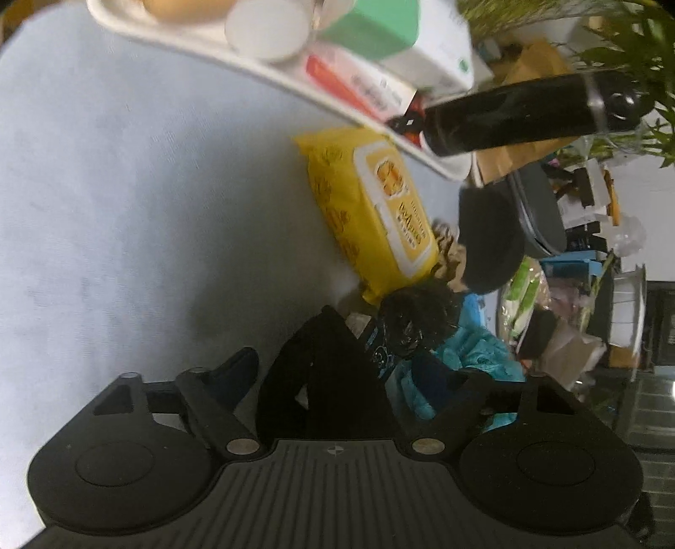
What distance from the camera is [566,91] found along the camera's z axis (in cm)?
18.2

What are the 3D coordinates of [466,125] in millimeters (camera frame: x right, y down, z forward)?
(136, -162, 276)

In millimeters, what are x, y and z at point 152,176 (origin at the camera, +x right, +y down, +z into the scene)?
(-102, -59, 147)

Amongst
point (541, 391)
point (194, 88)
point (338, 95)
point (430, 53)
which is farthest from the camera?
point (338, 95)

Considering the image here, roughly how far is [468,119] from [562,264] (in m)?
0.49

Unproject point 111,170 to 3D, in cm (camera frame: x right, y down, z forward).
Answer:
(-12.2, -6.0, 13.1)

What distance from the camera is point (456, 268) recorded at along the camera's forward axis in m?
0.30

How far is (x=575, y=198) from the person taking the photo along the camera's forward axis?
49.1cm

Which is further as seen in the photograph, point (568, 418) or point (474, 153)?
point (474, 153)

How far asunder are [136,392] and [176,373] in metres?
0.09

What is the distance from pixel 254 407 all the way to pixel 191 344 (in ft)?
0.20

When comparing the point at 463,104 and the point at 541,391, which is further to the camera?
the point at 463,104

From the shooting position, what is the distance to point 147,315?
150 millimetres

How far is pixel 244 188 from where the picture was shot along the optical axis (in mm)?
185

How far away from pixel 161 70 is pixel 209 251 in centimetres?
12.2

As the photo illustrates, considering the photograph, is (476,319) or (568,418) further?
(476,319)

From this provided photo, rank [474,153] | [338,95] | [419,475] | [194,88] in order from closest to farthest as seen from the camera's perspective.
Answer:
[419,475] → [194,88] → [338,95] → [474,153]

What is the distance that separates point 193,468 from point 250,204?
0.540 ft

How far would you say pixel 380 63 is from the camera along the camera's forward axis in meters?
0.20

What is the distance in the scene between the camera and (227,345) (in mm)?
182

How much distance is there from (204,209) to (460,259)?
0.24m

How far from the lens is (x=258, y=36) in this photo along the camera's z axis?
14.6 cm

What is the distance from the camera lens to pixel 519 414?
0.07 m
